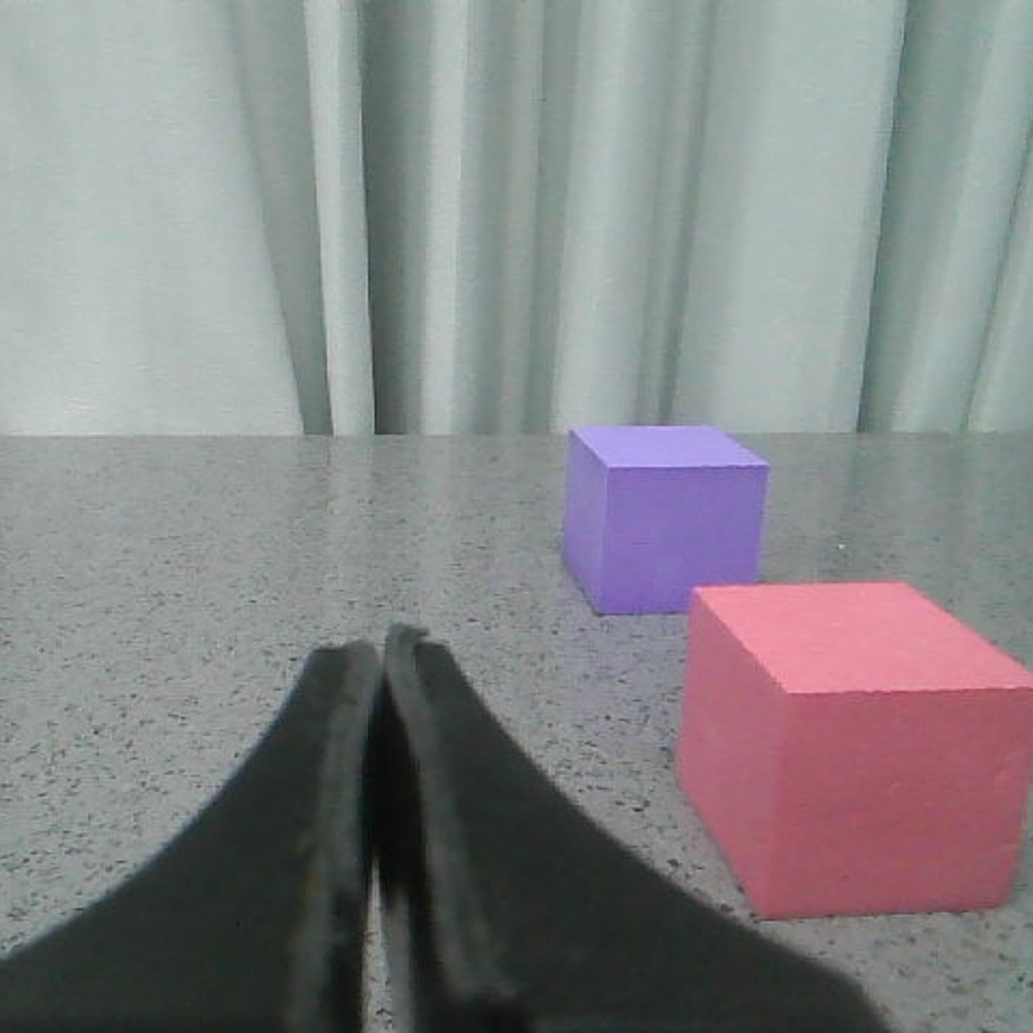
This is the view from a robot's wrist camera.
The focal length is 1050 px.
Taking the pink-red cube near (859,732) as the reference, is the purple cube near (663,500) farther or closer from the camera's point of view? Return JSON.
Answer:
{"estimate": "farther"}
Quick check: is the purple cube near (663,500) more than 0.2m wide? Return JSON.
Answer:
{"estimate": false}
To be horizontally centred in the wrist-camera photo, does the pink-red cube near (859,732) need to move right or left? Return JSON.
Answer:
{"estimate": "left"}
